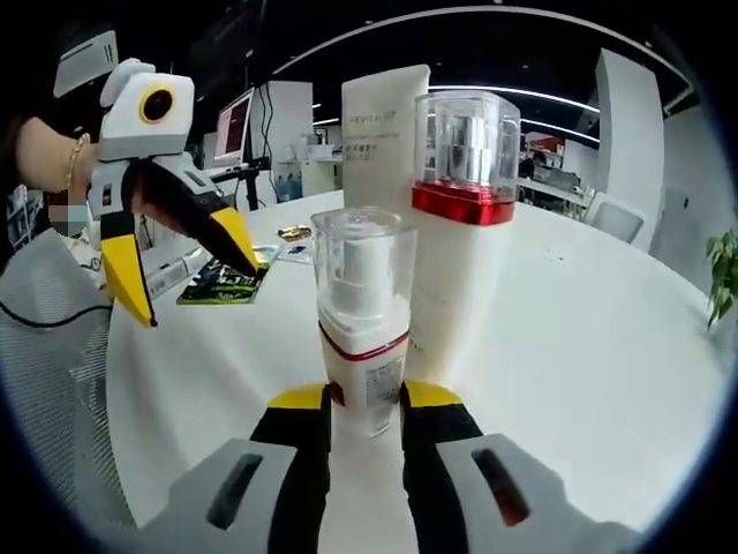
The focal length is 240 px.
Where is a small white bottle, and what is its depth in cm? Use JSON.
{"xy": [364, 245], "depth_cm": 6.4}
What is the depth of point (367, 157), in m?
0.12
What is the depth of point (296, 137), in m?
3.98
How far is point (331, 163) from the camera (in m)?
3.48
